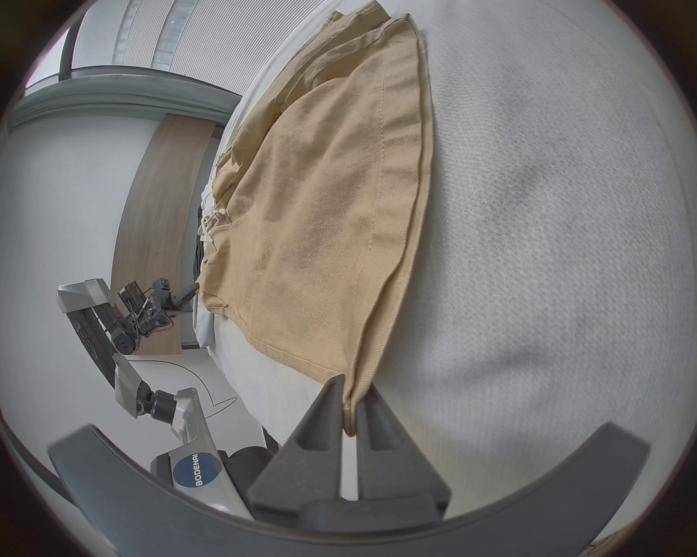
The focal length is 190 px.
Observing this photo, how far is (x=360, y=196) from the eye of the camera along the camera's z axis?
9.2 centimetres

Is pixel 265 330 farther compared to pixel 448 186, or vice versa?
pixel 265 330

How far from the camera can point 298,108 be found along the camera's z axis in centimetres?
10.8

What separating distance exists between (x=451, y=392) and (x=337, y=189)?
0.11 m

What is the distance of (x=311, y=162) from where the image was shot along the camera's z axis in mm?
118

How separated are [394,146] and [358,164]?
0.02 m

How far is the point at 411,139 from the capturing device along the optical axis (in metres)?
0.07

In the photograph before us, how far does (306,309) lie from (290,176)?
10.2 cm

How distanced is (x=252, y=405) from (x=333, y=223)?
0.29 m

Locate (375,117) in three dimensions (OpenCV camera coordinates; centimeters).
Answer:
(1.4, -8.4, 7.8)

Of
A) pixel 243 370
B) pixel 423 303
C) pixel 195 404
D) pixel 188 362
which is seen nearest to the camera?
pixel 423 303

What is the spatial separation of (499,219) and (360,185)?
67mm

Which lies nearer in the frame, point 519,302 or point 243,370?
point 519,302

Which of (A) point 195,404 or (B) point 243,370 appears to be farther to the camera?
(A) point 195,404

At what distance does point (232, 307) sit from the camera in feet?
0.81

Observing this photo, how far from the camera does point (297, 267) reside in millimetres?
130

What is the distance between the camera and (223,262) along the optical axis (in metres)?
0.28

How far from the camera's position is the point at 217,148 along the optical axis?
95.0 centimetres

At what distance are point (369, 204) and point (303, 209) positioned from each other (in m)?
0.05

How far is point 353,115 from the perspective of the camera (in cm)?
8.6

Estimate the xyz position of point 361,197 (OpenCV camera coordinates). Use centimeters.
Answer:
(0.7, -4.3, 9.2)

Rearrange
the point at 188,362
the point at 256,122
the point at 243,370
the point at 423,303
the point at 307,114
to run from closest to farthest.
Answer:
the point at 423,303 → the point at 307,114 → the point at 256,122 → the point at 243,370 → the point at 188,362

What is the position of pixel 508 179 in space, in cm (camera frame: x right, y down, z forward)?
(5.5, -3.4, 4.7)
